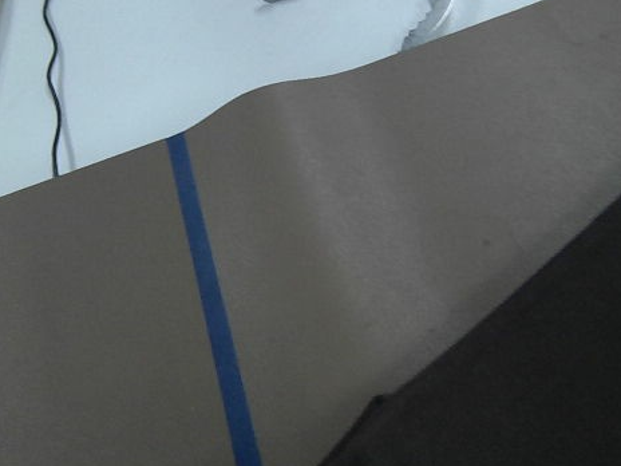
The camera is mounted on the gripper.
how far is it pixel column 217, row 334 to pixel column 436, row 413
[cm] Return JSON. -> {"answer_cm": 9.9}
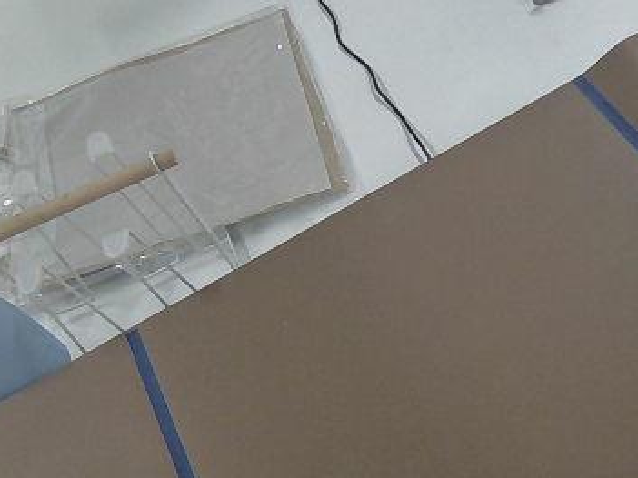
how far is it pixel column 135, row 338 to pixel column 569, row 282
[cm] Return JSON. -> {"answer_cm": 32.7}
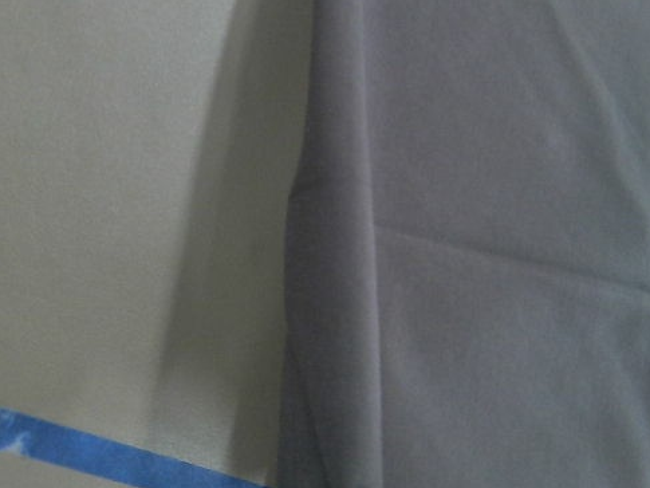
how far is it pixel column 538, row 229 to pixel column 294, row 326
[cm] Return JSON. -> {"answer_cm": 12.0}
